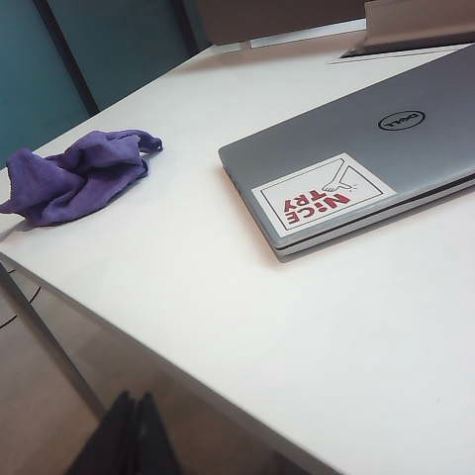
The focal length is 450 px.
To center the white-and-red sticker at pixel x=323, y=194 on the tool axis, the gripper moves 12.3 cm to the right and 8.5 cm down.
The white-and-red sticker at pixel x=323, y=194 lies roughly 31.7 cm from the fingertips.
